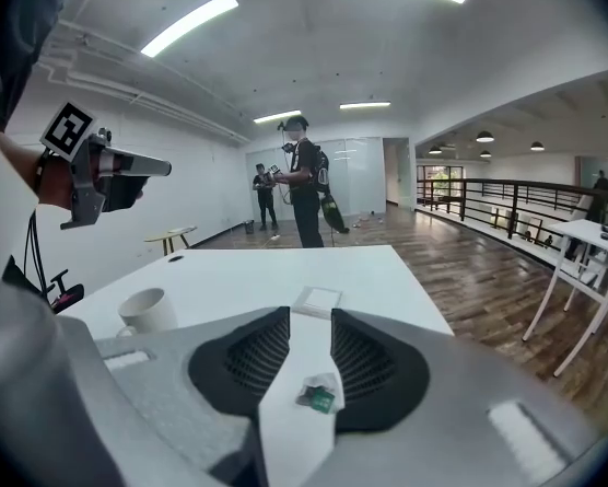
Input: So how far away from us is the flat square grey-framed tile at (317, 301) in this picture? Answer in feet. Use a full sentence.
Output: From where the picture was taken, the flat square grey-framed tile at (317, 301) is about 0.9 ft away.
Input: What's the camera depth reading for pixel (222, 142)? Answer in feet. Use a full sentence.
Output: The z-distance from the camera to pixel (222, 142) is 11.9 ft.
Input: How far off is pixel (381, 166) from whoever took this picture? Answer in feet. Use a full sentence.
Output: From the lens, pixel (381, 166) is about 13.0 ft away.
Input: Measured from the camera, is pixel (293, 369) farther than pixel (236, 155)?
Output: no
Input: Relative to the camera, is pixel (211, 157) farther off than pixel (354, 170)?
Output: no
